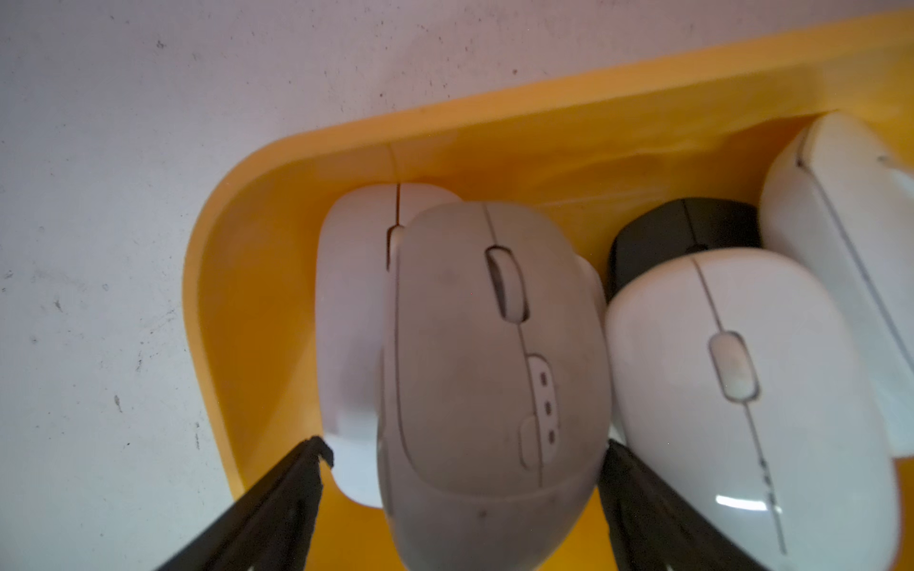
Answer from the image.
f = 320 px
Operator: Quick one: in the hand's frame, is the white mouse at (750,413) up or down from the tool line, and how far (centimetres)?
Robot: 2.4 centimetres up
Operator: Camera view: the white mouse at (750,413) left or right of the gripper?
Robot: Right
Operator: depth from camera for the white mouse at (750,413)
In centimetres, please.
Robot: 8.0 centimetres
